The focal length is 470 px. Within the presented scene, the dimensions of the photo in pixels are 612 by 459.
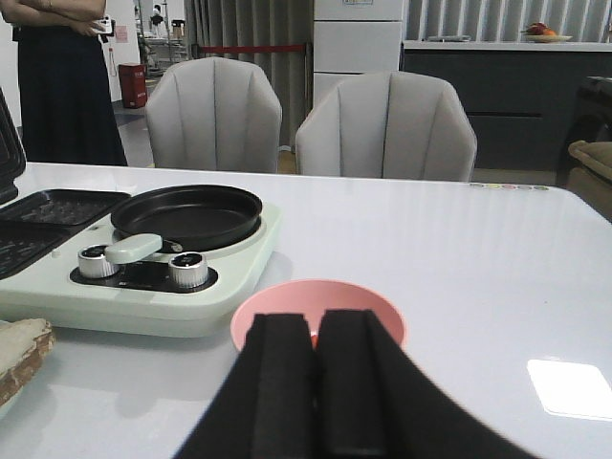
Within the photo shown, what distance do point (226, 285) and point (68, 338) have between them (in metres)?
0.156

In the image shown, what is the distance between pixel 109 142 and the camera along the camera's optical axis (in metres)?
2.313

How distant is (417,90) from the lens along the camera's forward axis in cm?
128.9

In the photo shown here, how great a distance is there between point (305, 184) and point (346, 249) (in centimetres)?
27.8

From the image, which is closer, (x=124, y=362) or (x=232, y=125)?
(x=124, y=362)

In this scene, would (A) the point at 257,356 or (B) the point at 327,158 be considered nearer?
(A) the point at 257,356

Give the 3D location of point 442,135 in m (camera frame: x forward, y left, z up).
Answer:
(1.229, -0.361, 0.216)

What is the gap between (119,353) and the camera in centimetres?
41.4

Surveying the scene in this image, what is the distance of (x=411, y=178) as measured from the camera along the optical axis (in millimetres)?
1301

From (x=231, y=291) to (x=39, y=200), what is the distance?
363 millimetres

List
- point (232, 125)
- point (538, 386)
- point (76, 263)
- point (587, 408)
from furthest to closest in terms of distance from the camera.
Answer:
point (232, 125) > point (76, 263) > point (538, 386) > point (587, 408)

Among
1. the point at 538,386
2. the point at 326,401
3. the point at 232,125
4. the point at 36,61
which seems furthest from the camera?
the point at 36,61

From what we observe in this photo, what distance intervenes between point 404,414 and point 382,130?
130.8 cm

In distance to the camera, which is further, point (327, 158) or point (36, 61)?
point (36, 61)

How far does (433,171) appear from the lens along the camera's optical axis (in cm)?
125.2

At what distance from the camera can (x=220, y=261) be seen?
45.2 centimetres

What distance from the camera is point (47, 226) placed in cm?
52.8

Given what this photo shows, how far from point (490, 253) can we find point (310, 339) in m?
0.556

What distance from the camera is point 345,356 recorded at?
0.315 ft

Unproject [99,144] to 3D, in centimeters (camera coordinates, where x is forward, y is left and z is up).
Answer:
(226.9, 97.4, 35.2)

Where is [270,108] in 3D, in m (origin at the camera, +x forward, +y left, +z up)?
(1.682, 0.119, 0.393)

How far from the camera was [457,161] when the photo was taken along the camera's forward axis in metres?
1.190

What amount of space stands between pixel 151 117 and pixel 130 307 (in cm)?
139.5
